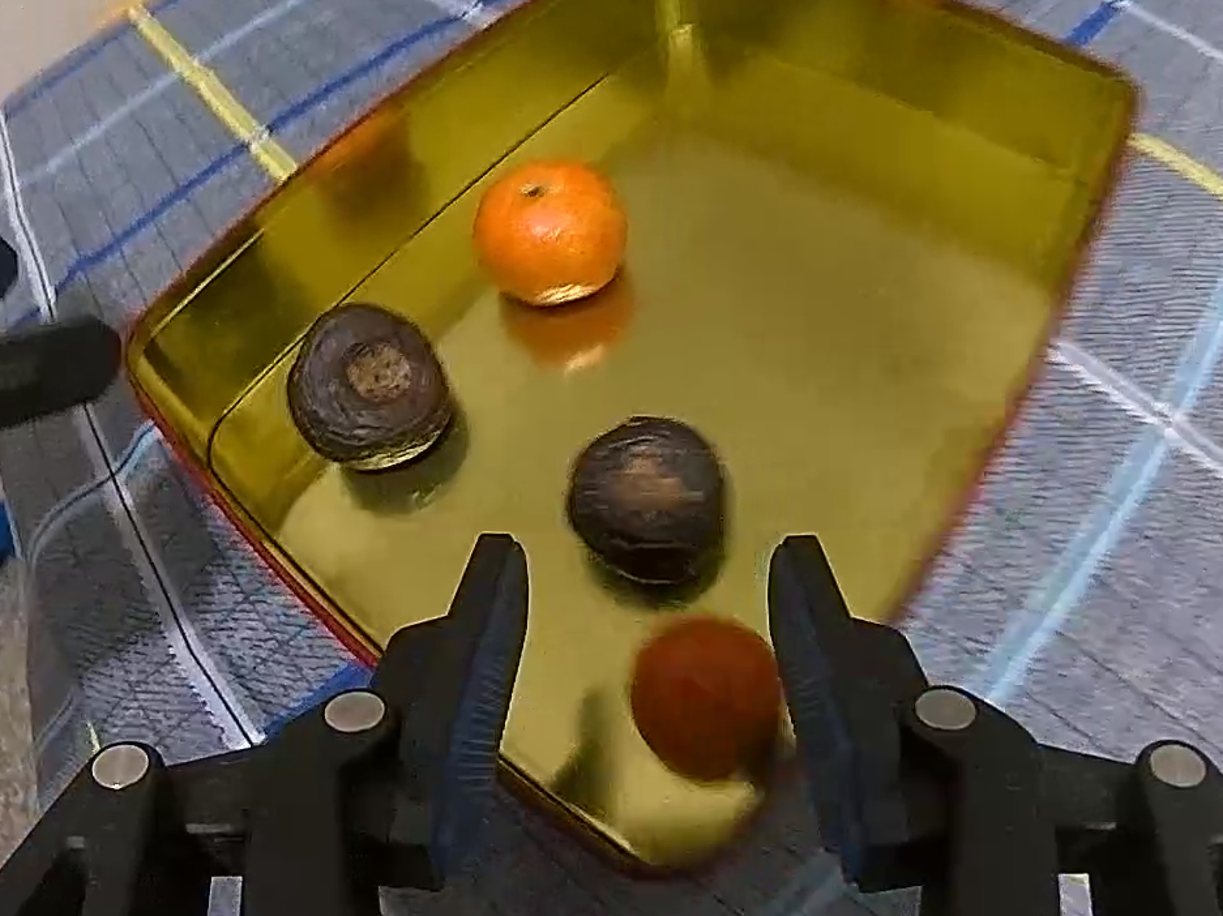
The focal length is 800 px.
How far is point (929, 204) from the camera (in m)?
0.233
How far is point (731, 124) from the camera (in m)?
0.260
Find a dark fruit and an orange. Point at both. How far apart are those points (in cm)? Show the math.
Dark fruit: at (371, 399), depth ~ 18.1 cm
Orange: at (552, 229), depth ~ 20.1 cm
Gap across the image ~ 5.9 cm
Depth gap = 20.1 - 18.1 = 2.0 cm
Straight-line distance = sqrt(gap across the image**2 + depth gap**2) = sqrt(5.9**2 + 2.0**2) = 6.2 cm
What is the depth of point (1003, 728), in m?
0.070
